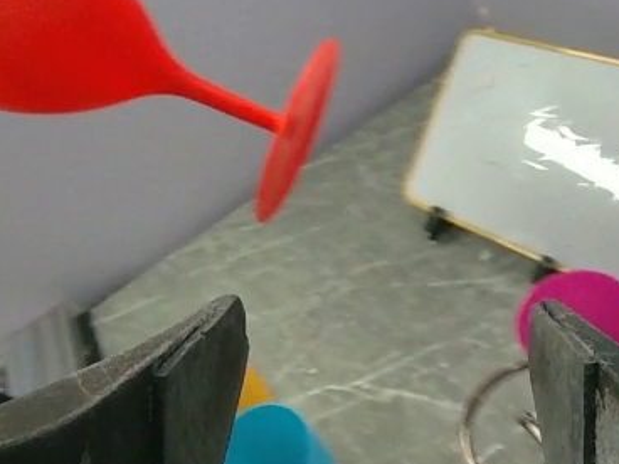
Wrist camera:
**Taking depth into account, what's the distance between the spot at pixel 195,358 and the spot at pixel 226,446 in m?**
I'd say 0.029 m.

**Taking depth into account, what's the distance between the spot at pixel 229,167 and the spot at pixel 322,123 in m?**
I'd say 0.146 m.

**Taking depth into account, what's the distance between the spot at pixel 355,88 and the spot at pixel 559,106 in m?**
I'd say 0.372 m.

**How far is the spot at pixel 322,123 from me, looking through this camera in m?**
I'd estimate 0.965 m.

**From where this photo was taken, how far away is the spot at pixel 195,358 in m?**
Maybe 0.114 m.

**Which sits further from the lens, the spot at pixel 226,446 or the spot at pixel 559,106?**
the spot at pixel 559,106

